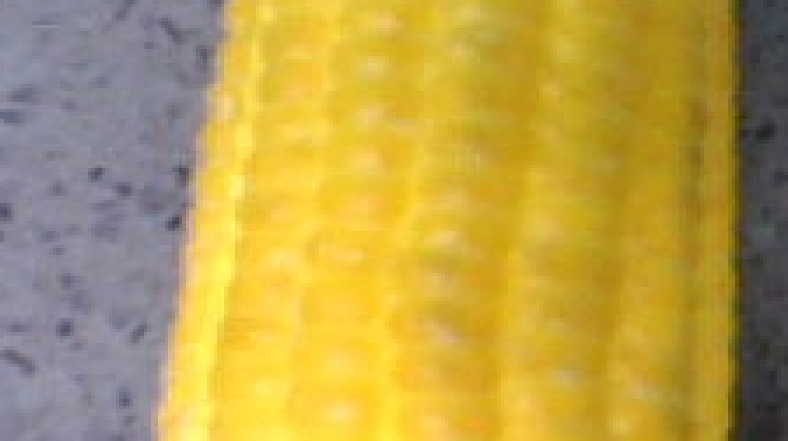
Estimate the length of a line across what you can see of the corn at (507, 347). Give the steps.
True size ≈ 4.7 cm
Edges: (175, 334), (728, 356)
Apparent size = √((728 − 175)² + (356 − 334)²) = 553 px
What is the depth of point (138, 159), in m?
0.185
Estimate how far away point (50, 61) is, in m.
0.186
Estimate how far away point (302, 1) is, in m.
0.147
